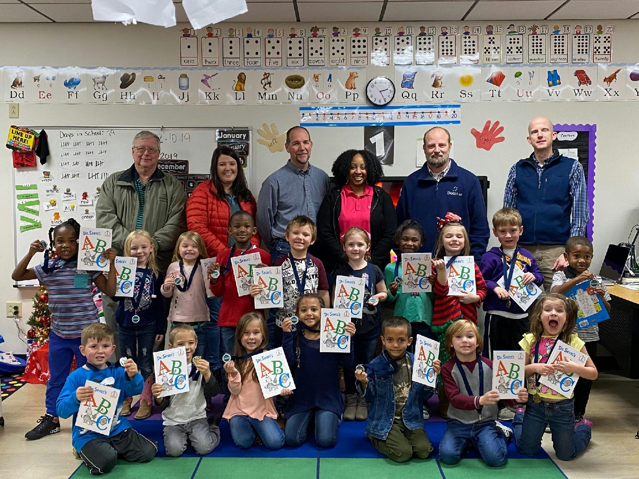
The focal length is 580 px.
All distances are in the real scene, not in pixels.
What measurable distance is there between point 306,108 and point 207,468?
2.89 meters

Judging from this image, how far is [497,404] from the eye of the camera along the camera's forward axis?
10.9 feet

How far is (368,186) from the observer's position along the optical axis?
13.0ft

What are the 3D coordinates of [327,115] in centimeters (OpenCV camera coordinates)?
(6, -101, 473)

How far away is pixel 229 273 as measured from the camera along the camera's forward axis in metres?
3.62

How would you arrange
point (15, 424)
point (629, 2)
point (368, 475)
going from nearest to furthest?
point (368, 475)
point (15, 424)
point (629, 2)

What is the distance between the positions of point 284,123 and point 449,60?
143cm

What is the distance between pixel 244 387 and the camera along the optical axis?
10.8 feet

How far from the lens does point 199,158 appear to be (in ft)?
15.6

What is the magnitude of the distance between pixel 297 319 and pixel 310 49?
2385 millimetres

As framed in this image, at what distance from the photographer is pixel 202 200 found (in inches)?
159

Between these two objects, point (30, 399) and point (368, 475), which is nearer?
point (368, 475)

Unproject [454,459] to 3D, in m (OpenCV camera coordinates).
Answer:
(0.69, 1.13, 2.99)

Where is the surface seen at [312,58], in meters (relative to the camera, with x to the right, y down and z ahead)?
(-0.05, -1.47, 4.71)

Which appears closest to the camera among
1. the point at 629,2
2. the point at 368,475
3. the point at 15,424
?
the point at 368,475

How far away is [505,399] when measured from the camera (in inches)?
116

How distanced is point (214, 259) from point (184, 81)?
1846mm

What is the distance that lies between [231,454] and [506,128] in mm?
3266

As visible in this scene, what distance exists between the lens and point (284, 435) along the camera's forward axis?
3.23m

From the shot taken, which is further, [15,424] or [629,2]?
[629,2]

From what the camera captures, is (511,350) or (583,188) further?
(583,188)

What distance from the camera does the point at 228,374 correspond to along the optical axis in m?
3.19

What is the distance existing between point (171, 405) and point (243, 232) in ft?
3.65
